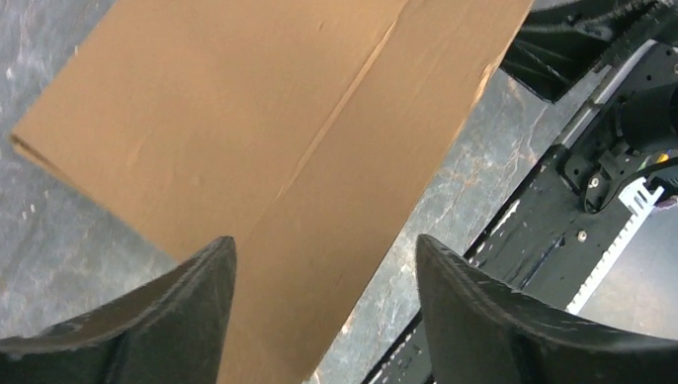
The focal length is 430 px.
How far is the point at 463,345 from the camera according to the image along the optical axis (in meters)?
0.09

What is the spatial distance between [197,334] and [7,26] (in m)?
0.33

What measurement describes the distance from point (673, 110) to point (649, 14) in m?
0.24

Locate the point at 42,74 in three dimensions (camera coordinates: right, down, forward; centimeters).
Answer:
(-22.1, -8.7, 31.0)

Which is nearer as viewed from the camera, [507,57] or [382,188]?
[382,188]

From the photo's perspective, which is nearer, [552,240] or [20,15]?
[20,15]

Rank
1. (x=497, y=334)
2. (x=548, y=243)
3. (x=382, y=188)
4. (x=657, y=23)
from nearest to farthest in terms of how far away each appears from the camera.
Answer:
1. (x=497, y=334)
2. (x=382, y=188)
3. (x=657, y=23)
4. (x=548, y=243)

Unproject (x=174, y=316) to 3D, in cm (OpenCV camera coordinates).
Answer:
(-3.3, 2.5, 8.6)

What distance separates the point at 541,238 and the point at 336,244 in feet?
1.04

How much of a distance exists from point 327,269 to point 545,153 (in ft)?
1.11

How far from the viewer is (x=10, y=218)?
30.4 cm

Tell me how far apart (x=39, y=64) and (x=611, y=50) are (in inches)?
14.83

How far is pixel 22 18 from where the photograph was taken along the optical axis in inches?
12.09

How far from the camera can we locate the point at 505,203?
1.366 feet

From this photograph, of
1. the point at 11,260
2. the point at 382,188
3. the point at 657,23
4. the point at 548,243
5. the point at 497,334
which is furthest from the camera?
the point at 548,243

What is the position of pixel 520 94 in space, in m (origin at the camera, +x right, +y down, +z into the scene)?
(0.178, -0.096, 0.421)

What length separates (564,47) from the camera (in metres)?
0.24

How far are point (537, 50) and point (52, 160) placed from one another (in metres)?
0.29

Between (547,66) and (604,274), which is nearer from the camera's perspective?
(547,66)

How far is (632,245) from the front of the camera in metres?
0.45

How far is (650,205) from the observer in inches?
18.10

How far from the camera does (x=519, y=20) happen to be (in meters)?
0.18

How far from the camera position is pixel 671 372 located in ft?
0.14
